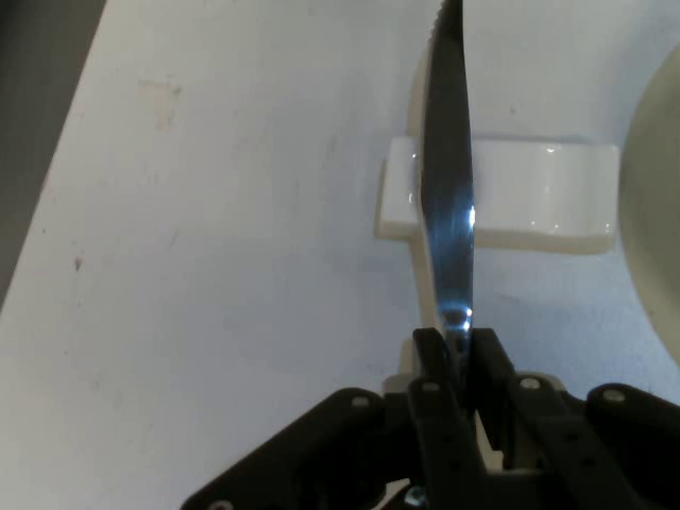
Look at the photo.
**Question:** Is the knife at (446, 182) at a shallower depth than point (67, 454)? True or false?
**Answer:** true

**Question:** Measure point (146, 225) to the knife at (446, 182), straight line. Give it in meters. No need to be exact.
**Answer:** 0.13 m

**Question:** How far is point (213, 366) located from point (67, 454)? Give it in meters. No need to be exact.
**Answer:** 0.06 m

**Question:** Could you estimate how far point (146, 225) is from the camera? Give it in meters. No need to be exact.
**Answer:** 0.25 m

**Question:** What's the depth to point (55, 219)? Give it in meters. No need to be exact.
**Answer:** 0.26 m

**Question:** what depth is point (213, 366) at
Give it in meters. No need to be exact.
**Answer:** 0.23 m

**Question:** Could you work out the distance between point (190, 340) and point (507, 187)? Give it in meters. No need to be exact.
**Answer:** 0.12 m

